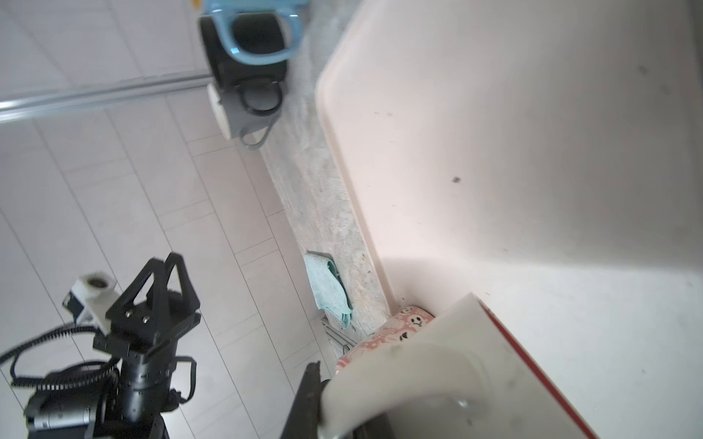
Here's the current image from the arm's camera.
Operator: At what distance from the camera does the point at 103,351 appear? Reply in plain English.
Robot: Looks like 27.2 centimeters.
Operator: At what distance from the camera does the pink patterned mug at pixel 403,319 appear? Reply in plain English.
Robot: Looks like 29.1 centimeters.
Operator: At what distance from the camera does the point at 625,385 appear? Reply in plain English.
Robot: Looks like 15.0 centimeters.
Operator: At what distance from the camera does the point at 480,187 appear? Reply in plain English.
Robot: Looks like 18.3 centimeters.
